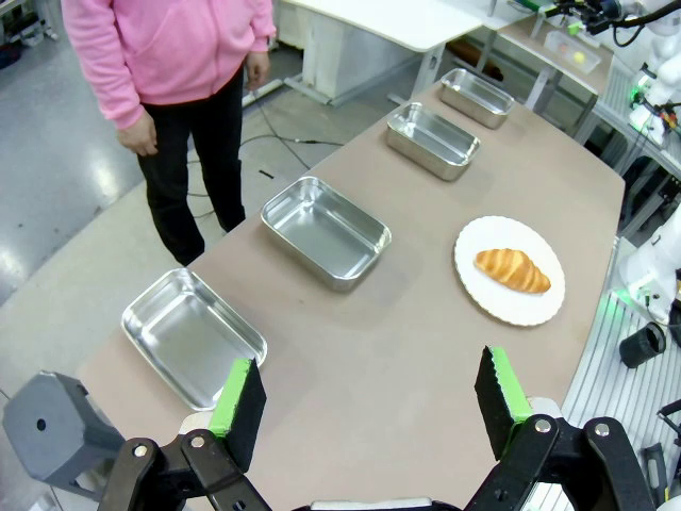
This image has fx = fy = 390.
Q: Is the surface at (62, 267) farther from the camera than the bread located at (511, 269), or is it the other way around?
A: surface at (62, 267)
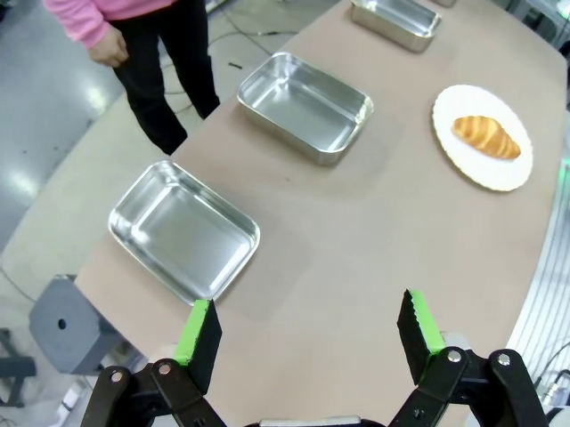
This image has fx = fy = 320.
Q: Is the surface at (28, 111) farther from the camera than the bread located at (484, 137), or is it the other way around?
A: surface at (28, 111)
